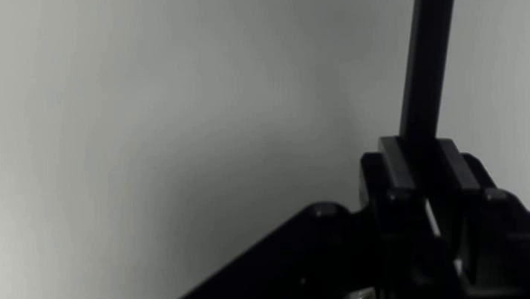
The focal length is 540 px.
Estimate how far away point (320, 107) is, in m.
0.32
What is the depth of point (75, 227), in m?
0.34
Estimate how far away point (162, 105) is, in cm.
34.9
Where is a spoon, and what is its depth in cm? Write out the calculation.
Pixel: (429, 50)
Opposite edges: (408, 53), (446, 58)
Apparent size = sqrt((446 - 408)^2 + (58 - 53)^2) = 38 px
Physical size ≈ 1.1 cm
Distance = focal length * physical size / apparent size = 540 * 1.1 / 38 = 15.6 cm
